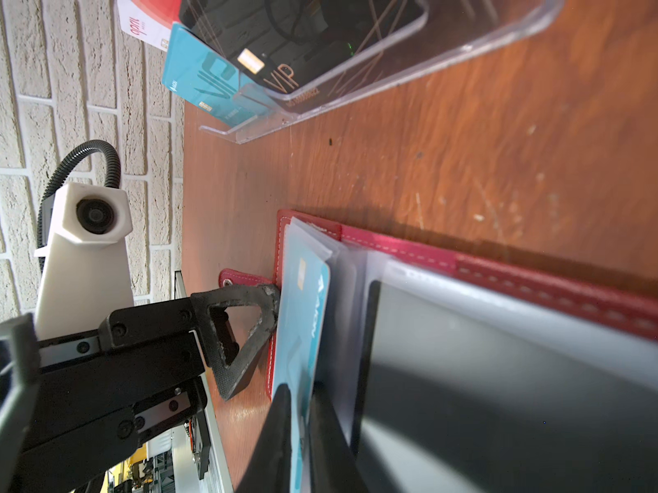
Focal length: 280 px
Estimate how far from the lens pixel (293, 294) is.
4.6 in.
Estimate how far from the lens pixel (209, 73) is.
5.4 in.
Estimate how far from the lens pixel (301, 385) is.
3.8 in.
